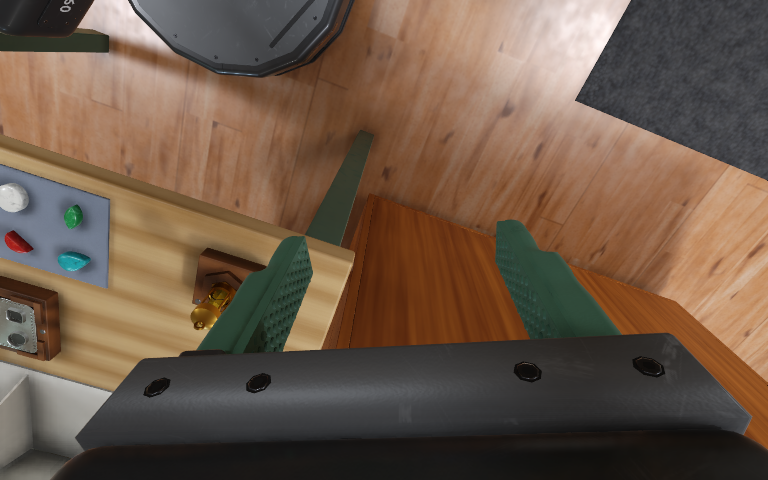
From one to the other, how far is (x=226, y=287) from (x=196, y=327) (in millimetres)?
58

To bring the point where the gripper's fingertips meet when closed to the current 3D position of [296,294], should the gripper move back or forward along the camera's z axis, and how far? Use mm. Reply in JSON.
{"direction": "back", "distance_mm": 19}

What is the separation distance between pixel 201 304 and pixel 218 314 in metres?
0.020

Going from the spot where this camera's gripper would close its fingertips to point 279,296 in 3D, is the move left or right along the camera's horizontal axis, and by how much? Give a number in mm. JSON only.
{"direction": "left", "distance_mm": 43}

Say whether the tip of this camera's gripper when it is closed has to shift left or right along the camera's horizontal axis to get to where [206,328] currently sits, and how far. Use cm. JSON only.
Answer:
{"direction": "left", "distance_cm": 19.2}

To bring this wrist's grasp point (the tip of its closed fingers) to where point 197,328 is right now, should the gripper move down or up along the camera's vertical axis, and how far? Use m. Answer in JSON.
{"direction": "down", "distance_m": 0.084}

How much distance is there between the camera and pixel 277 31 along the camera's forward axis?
0.865m

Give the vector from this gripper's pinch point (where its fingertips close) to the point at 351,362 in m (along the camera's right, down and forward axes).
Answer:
(-0.014, 0.021, -0.090)

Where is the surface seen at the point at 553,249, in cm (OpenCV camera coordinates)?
(62.7, 3.5, 137.0)

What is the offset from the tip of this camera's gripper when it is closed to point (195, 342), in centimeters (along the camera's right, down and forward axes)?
(-26.0, 13.3, 33.2)

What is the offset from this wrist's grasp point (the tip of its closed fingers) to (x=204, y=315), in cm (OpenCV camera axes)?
(-19.0, 7.3, 21.2)

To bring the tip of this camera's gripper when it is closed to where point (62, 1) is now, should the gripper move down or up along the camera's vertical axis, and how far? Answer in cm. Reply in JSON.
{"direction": "up", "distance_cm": 23.2}

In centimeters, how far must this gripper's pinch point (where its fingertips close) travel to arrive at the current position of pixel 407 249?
79.6

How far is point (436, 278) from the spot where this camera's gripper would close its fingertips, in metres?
0.729

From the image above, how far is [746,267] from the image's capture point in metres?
1.375

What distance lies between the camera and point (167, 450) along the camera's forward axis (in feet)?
0.197

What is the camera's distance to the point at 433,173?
1259 millimetres

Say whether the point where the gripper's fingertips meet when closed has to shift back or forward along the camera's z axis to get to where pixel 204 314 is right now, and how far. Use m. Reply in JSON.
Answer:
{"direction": "forward", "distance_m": 0.212}

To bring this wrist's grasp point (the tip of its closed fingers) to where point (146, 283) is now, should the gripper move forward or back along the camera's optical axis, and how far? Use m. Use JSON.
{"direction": "forward", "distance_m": 0.292}

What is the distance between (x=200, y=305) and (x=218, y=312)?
1.9 cm
